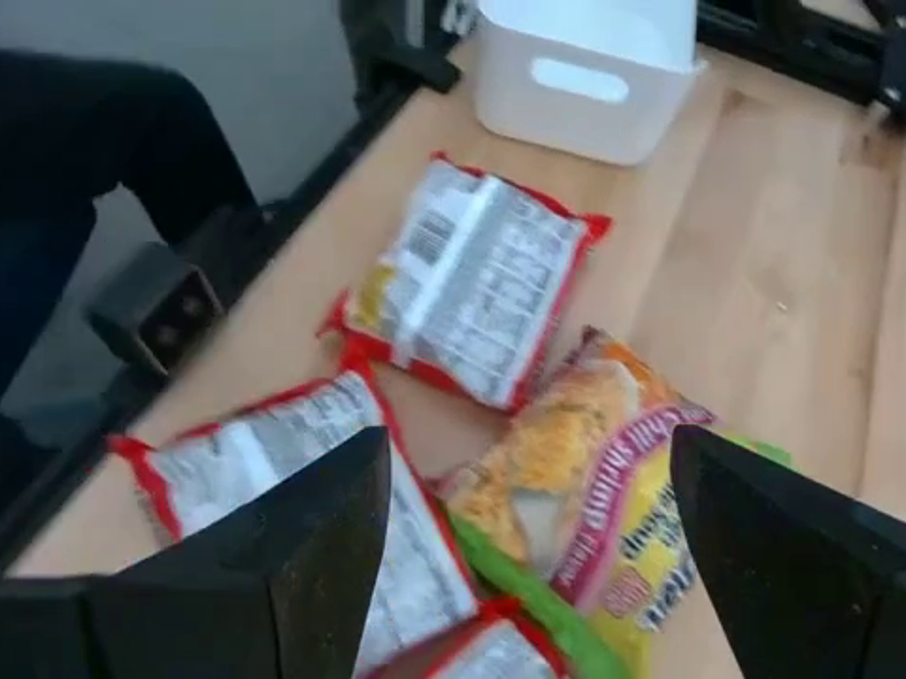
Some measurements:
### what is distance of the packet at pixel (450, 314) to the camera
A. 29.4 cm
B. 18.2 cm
A

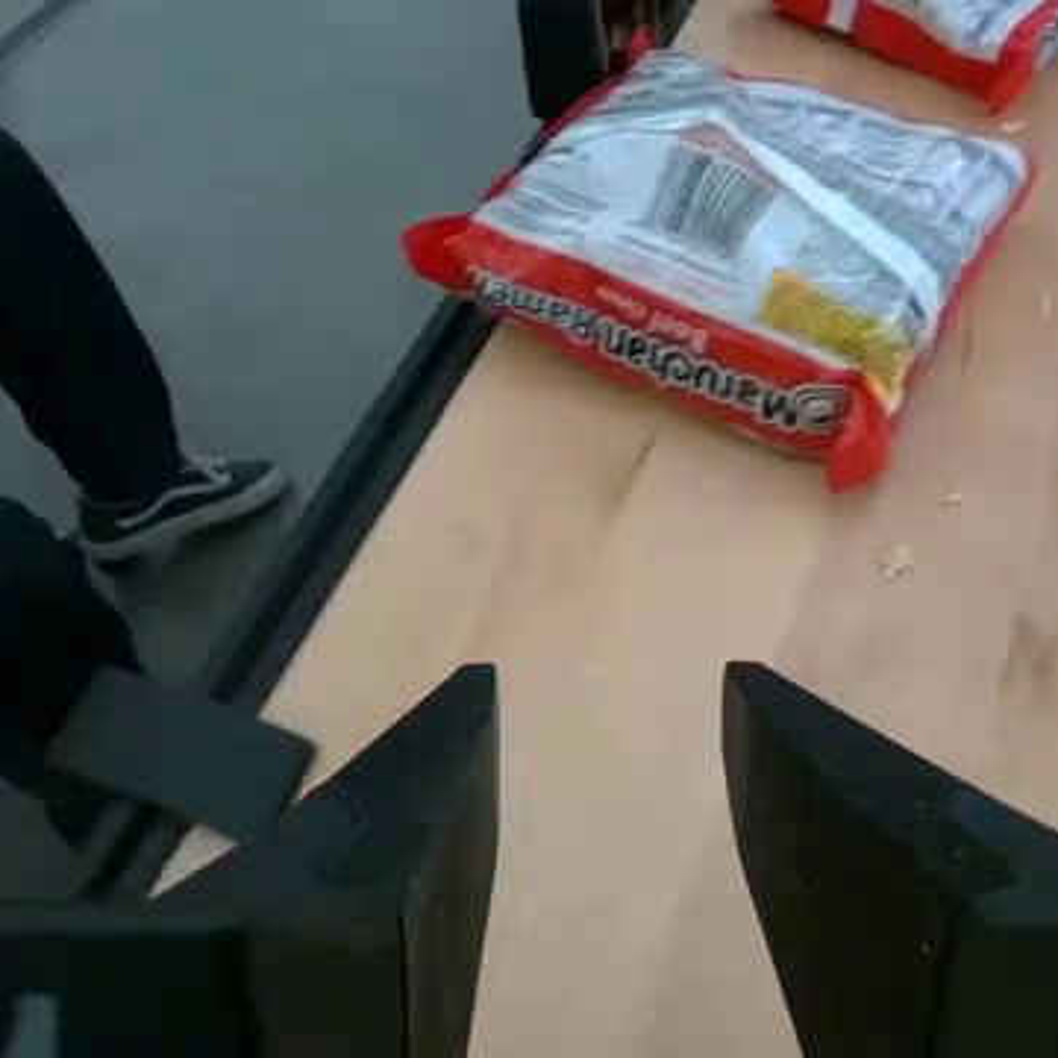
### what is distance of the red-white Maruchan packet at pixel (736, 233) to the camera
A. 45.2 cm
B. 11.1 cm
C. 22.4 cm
C

